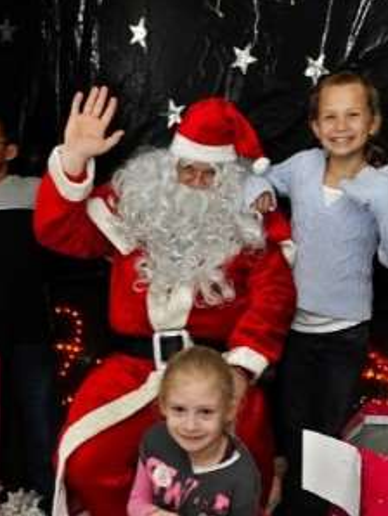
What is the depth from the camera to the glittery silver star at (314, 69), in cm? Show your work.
Edges: (315, 57), (315, 85)
Physical size across the view ≈ 7.1 cm
Apparent size = 85 - 57 = 28 px
Focal length ≈ 850 px
Depth = focal length × physical size / apparent size = 850 × 7.1 / 28 = 215.5 cm
